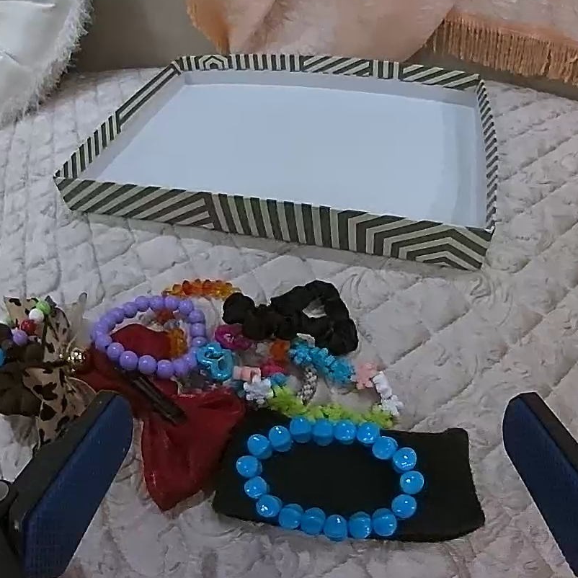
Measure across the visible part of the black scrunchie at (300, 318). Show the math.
Real span ≈ 7.0 cm
Edges: (226, 299), (354, 323)
Apparent span = √((354 - 226)² + (323 - 299)²) = 130 px
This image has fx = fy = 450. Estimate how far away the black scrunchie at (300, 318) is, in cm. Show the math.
Depth = focal length · real span / apparent span = 450 · 7.0 / 130 = 24.2 cm
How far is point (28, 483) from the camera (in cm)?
6.8
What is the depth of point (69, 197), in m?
0.340
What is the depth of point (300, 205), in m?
0.281
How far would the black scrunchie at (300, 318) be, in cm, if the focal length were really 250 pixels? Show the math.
Depth = focal length · real span / apparent span = 250 · 7.0 / 130 = 13.5 cm
